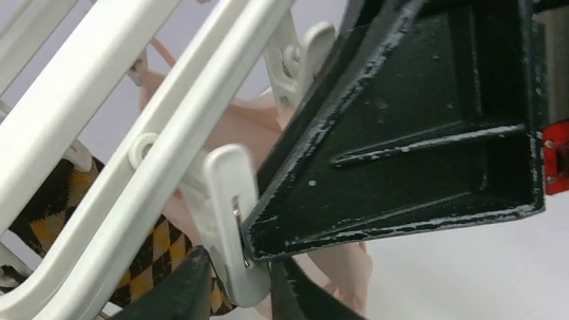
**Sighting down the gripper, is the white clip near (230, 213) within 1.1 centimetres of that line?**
No

